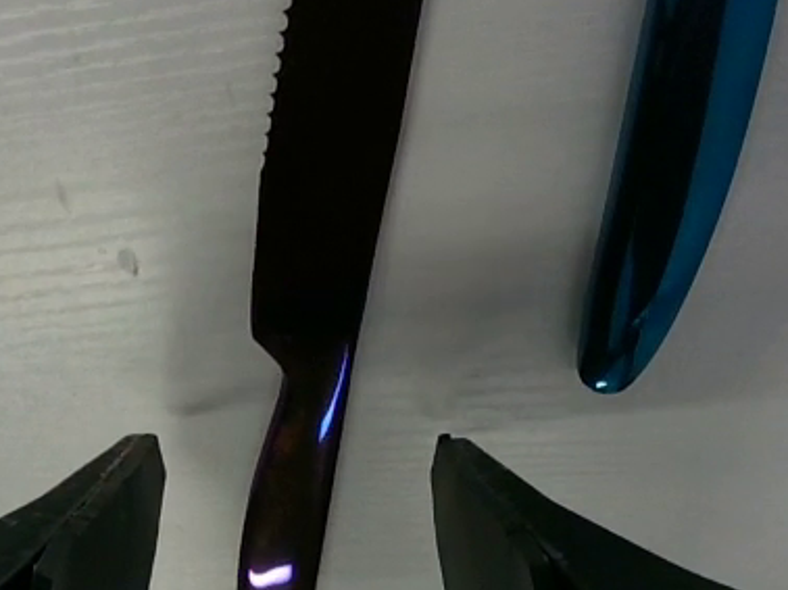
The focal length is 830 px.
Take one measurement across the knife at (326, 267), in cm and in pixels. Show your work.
True size ≈ 1.9 cm
Edge pixels: (255, 255), (370, 276)
Apparent size = √((370 − 255)² + (276 − 255)²) = 117 px
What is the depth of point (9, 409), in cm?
16.0
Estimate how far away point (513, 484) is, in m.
0.11
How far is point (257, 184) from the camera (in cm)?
13.2
